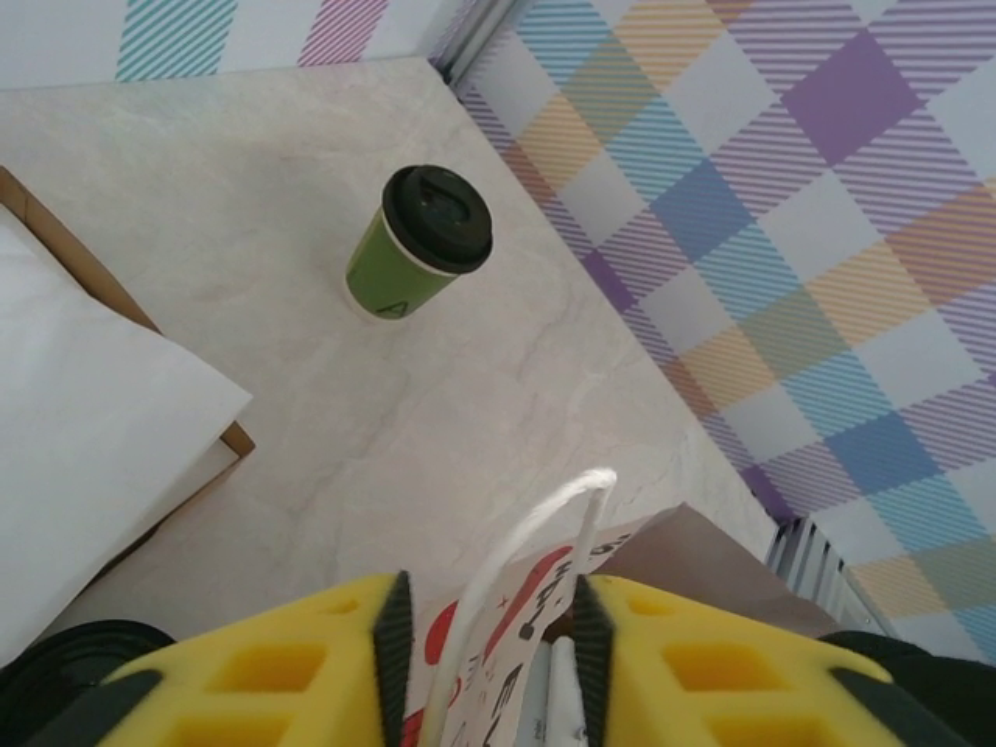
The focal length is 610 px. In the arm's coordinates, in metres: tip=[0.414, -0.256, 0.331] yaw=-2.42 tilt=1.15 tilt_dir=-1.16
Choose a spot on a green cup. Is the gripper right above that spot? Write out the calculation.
Green cup: pixel (427, 237)
Going straight down, the gripper lands at: (139, 736)
Offset right in the picture ≈ 0.074 m
Offset up in the picture ≈ 0.289 m
Picture right, in the arm's axes = (cos(yaw), sin(yaw)) = (cos(-2.42), sin(-2.42)) = (-0.751, -0.661)
Picture up, in the arm's axes = (-sin(yaw), cos(yaw)) = (0.661, -0.751)
Move = offset right · picture right + offset up · picture up = 0.074 · (-0.751, -0.661) + 0.289 · (0.661, -0.751) = (0.135, -0.266) m
Goal = tip + move = (0.414, -0.256) + (0.135, -0.266) = (0.549, -0.522) m
Length of the move = √(0.135² + (-0.266)²) = 0.298 m
Lined up (within 0.02 m)? 0.298 ≥ 0.02, so no
